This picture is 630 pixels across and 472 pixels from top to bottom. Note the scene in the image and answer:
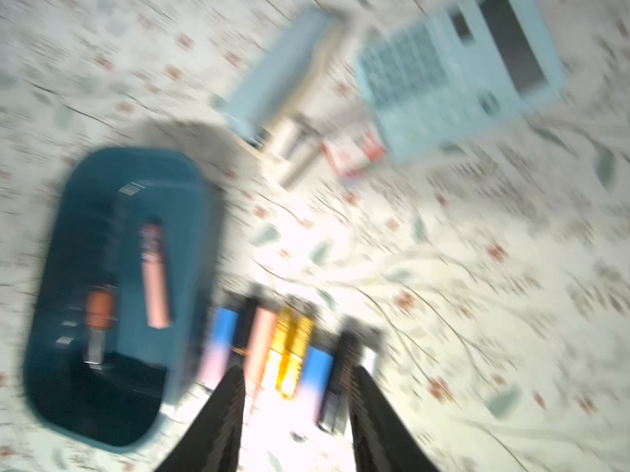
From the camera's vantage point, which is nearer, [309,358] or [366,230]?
[309,358]

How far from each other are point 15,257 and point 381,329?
46.5cm

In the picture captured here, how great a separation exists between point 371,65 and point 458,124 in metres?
0.107

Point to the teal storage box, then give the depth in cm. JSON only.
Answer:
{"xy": [98, 228], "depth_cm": 27.7}

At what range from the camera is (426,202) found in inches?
10.48

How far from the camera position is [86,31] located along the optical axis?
1.151 feet

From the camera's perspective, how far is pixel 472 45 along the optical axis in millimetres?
252

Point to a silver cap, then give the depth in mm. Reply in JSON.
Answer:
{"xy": [96, 346], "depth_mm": 272}

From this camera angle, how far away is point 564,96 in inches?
10.27

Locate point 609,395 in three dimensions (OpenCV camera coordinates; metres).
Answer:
(0.237, 0.120, 0.231)

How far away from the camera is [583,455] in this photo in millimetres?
229

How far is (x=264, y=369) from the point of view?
0.837ft

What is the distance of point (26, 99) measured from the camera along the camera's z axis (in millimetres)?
352

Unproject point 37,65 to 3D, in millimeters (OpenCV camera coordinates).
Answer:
(-403, -230, 356)

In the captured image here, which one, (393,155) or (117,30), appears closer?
(393,155)

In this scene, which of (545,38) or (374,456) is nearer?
(374,456)

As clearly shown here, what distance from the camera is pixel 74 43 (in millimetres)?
352

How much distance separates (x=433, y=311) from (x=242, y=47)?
1.142ft

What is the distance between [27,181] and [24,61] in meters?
0.176

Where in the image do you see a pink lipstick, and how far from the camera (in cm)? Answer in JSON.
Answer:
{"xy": [155, 278], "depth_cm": 27.7}
